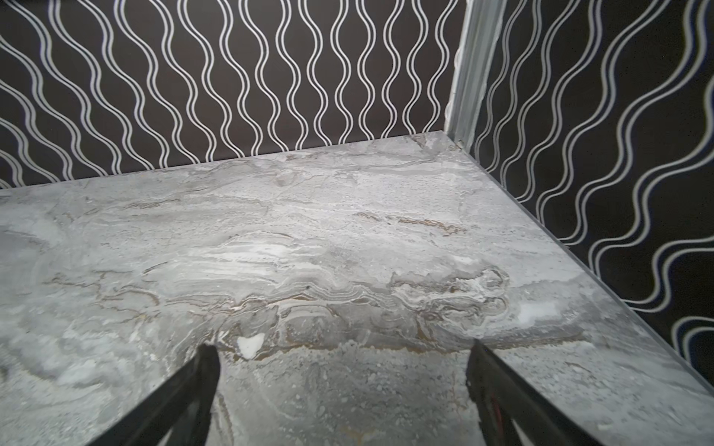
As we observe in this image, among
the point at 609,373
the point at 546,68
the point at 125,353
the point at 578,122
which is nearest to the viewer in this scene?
the point at 609,373

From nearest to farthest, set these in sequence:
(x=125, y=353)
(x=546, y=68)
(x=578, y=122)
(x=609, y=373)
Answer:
(x=609, y=373), (x=125, y=353), (x=578, y=122), (x=546, y=68)

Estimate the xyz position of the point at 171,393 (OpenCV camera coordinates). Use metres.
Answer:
(-0.048, 0.045, 0.068)

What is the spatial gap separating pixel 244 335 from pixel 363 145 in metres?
0.316

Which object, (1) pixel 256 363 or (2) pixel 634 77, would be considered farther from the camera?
(2) pixel 634 77

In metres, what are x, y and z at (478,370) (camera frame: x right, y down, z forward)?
(0.047, 0.052, 0.089)

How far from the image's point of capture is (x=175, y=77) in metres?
0.382

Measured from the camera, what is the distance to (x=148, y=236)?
29.3 cm

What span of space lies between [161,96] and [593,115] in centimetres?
56.5

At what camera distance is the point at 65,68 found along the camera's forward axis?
1.176 ft

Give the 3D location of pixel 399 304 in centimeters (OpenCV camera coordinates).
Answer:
(4.4, 6.9, 20.9)

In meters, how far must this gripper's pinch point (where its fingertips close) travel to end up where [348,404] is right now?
0.093

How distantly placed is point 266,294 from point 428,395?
148 millimetres

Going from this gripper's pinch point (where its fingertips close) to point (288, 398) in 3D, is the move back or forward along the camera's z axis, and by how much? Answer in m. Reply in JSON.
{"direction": "forward", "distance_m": 0.073}

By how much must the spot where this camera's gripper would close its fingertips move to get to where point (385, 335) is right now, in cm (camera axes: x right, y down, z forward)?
(3.0, 3.5, 9.8)

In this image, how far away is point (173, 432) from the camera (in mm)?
73

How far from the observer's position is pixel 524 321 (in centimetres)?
19.1

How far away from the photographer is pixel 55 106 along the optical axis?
1.256 feet

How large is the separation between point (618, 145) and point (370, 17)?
0.334 metres

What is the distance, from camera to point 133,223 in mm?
313

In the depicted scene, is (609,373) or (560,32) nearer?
(609,373)

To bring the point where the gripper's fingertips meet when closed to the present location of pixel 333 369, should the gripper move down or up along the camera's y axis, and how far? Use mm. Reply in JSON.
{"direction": "down", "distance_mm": 51}

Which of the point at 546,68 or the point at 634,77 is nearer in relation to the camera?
the point at 634,77

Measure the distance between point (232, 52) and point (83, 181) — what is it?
308 millimetres

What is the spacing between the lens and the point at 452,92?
1.449 feet

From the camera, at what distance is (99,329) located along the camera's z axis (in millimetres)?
212

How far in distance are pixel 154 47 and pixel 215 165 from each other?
0.557ft
